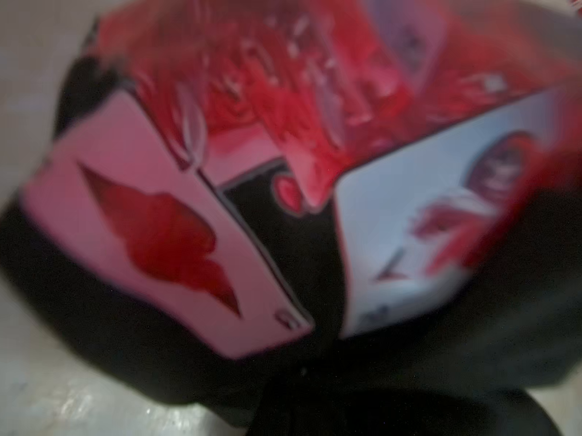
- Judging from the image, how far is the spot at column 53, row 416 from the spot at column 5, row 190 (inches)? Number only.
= 3.3
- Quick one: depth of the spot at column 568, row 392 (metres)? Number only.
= 0.246
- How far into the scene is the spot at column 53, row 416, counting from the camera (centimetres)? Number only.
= 9.7
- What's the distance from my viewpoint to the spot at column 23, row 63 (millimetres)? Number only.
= 95
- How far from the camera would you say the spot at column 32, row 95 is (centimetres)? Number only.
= 9.6
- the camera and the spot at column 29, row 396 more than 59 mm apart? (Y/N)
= Y.
